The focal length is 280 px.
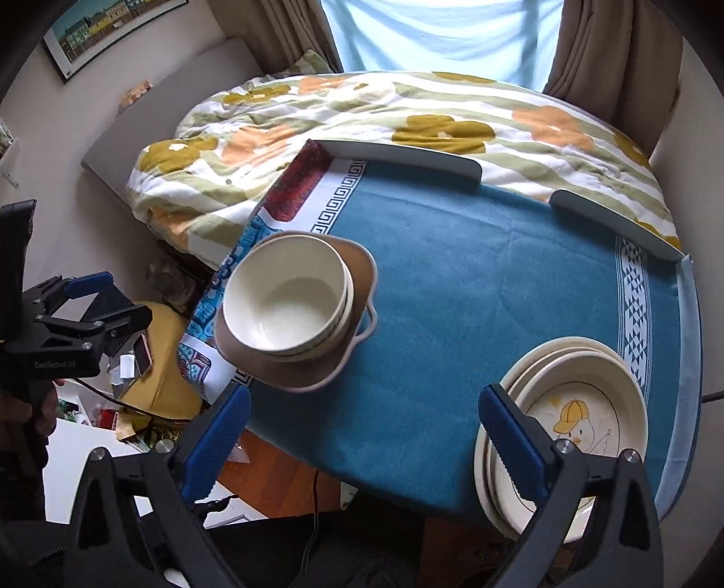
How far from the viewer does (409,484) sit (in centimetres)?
21.3

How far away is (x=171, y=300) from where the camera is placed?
111.4 centimetres

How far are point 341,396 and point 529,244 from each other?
0.907 feet

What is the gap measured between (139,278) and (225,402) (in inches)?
52.30

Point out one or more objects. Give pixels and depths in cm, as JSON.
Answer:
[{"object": "brown square plate", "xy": [357, 267], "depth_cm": 24.5}, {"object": "yellow cushion", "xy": [158, 375], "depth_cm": 69.8}, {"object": "table", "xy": [475, 280], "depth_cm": 28.1}]

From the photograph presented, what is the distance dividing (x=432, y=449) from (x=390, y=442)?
4.0cm

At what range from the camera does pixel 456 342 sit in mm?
259

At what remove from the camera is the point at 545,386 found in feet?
0.64

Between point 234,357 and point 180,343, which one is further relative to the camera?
point 180,343

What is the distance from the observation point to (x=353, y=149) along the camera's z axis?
0.37m

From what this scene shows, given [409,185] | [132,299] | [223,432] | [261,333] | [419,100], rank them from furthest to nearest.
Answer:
[132,299]
[419,100]
[409,185]
[261,333]
[223,432]

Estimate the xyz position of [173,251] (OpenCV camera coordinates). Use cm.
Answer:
(-90.8, -28.1, 109.0)

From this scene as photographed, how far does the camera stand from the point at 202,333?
0.32 metres

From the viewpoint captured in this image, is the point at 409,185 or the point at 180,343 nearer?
the point at 180,343

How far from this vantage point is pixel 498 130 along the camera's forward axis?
2.050 ft

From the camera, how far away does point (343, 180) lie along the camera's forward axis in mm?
380

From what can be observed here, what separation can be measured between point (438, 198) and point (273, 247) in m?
0.22

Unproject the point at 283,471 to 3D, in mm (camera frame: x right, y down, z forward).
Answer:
(-298, 609, 889)
